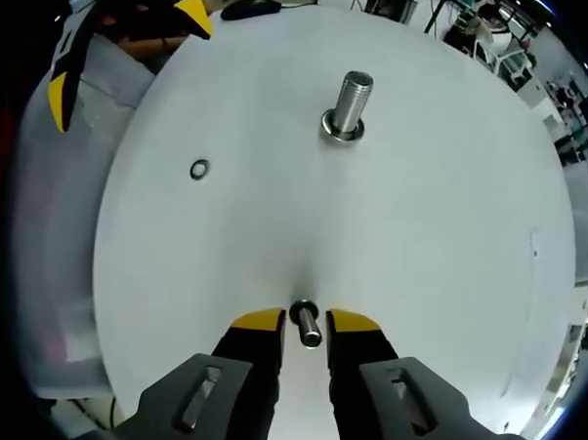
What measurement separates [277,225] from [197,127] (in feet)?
0.41

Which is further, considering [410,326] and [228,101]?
[228,101]

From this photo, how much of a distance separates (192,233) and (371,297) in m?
0.14

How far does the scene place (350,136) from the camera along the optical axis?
0.15 meters

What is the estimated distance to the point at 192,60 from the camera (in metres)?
0.20

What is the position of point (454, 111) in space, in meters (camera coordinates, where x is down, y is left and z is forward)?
(-0.145, -0.213, 0.185)

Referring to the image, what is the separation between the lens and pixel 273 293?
138 mm

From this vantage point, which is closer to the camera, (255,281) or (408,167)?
(255,281)

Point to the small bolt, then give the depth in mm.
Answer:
(306, 324), 111 mm

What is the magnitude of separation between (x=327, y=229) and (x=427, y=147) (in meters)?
0.14

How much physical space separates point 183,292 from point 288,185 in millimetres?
117

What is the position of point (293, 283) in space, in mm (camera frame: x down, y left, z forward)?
(44, 0, 140)

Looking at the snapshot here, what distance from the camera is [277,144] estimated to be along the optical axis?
16.3 cm

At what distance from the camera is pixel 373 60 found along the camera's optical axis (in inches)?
7.74

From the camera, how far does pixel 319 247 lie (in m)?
0.15

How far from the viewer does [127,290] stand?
13.4 cm

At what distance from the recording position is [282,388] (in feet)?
0.40

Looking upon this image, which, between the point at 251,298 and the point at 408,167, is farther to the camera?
the point at 408,167
